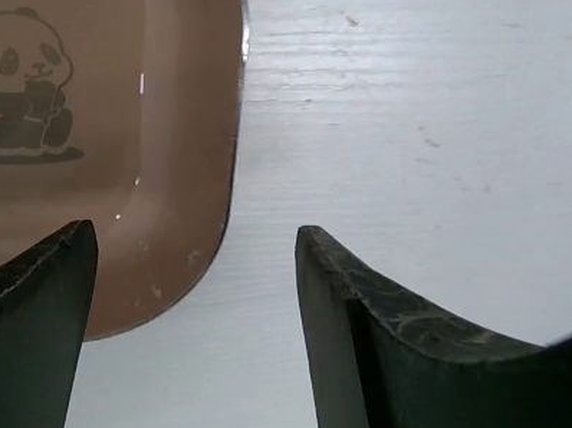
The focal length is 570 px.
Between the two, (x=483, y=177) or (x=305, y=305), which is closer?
(x=305, y=305)

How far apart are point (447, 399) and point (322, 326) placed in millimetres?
60

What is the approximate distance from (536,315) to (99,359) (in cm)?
19.3

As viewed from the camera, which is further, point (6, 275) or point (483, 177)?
point (483, 177)

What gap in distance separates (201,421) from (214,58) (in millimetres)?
169

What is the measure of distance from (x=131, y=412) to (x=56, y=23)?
166mm

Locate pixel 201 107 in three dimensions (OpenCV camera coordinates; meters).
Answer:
(-0.025, -0.032, 0.165)

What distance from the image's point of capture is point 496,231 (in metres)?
0.240

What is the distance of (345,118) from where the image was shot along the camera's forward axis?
198 millimetres

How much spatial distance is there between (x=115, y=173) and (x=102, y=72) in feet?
0.113

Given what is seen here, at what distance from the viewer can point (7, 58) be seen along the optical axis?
6.17 inches

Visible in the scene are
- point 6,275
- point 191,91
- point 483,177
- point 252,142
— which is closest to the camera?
point 6,275

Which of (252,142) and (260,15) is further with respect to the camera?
(252,142)

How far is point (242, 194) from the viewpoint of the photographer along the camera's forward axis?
0.202m

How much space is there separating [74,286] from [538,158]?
7.12 inches

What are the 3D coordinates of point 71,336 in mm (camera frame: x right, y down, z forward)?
(-48, 28, 124)

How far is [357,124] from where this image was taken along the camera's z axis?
0.656 feet

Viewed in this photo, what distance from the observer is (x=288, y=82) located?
0.609 ft

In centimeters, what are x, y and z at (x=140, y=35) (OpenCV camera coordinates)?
(-4.4, -5.4, 16.4)

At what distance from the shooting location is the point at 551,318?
274mm

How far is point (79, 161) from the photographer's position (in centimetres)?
17.8

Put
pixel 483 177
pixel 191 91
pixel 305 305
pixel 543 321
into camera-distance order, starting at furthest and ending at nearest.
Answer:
1. pixel 543 321
2. pixel 483 177
3. pixel 191 91
4. pixel 305 305

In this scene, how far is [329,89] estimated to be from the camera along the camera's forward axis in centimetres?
19.1
